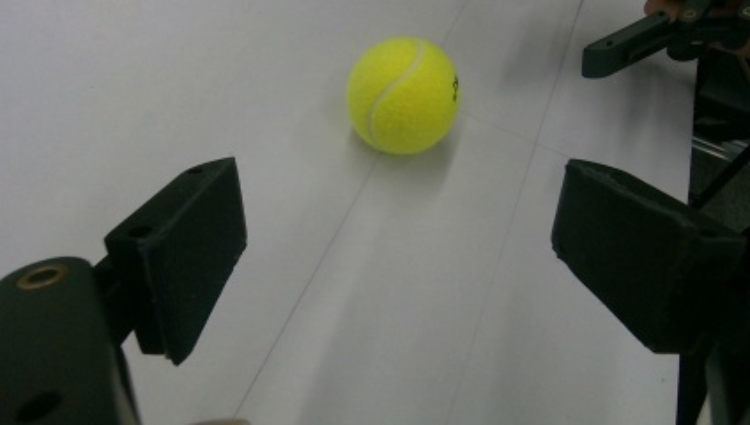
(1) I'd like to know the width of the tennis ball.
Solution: About 0.062 m.
